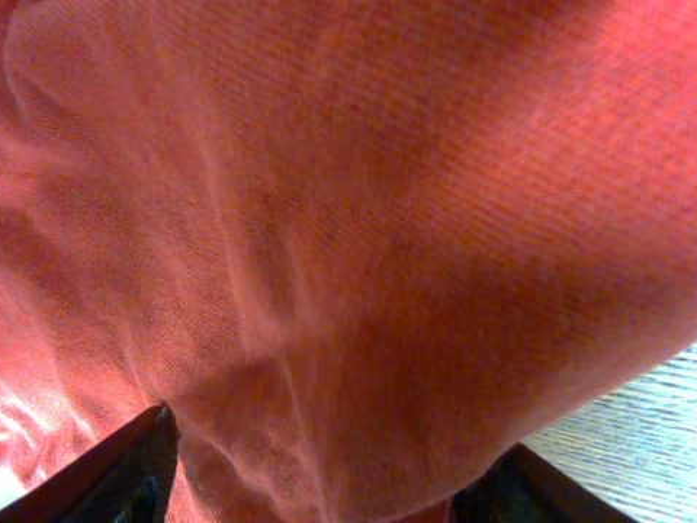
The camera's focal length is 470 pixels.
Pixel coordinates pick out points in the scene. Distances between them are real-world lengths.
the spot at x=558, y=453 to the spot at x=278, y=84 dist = 88 mm
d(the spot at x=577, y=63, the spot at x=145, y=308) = 107 mm
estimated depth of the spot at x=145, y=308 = 119 mm
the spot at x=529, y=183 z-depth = 70 mm
